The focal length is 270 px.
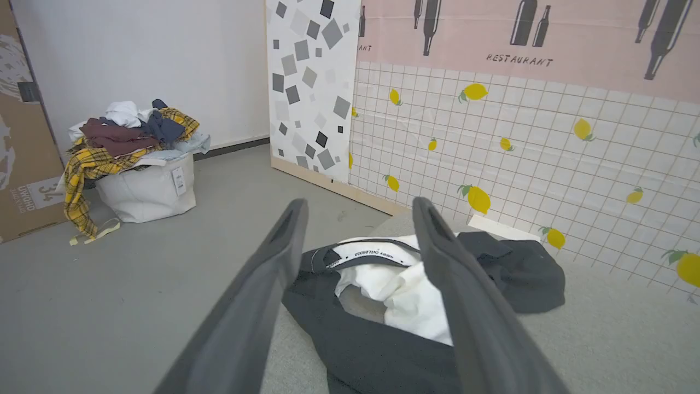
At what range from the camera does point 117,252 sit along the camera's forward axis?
950 millimetres

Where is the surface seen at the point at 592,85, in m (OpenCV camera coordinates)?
(0.663, -0.275, 0.698)

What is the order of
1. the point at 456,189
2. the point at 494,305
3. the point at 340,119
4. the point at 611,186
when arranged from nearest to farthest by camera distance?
1. the point at 494,305
2. the point at 611,186
3. the point at 456,189
4. the point at 340,119

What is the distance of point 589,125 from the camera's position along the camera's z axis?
72.8cm

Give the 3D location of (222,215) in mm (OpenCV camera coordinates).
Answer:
(-557, 129, 1196)

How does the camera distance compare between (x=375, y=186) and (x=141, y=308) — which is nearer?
(x=141, y=308)

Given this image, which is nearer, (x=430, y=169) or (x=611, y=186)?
(x=611, y=186)

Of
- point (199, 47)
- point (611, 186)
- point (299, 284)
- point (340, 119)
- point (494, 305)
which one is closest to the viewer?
point (494, 305)

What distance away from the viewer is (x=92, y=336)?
663mm

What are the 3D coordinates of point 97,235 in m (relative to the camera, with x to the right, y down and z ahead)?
(-0.994, 0.193, 1.033)

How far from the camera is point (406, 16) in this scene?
913 millimetres

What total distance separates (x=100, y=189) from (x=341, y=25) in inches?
46.72

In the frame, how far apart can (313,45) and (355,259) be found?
1094 mm

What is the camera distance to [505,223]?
37.28 inches

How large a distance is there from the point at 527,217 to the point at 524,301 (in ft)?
2.28

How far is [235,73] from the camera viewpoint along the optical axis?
168.0 centimetres

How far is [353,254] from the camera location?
1.161 ft

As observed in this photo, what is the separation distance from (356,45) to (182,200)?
3.240ft

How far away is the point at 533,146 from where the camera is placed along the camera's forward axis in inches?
32.49

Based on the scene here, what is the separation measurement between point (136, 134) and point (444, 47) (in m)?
1.13

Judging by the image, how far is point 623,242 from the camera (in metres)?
0.76

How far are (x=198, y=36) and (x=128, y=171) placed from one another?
882 millimetres

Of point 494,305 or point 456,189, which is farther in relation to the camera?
point 456,189
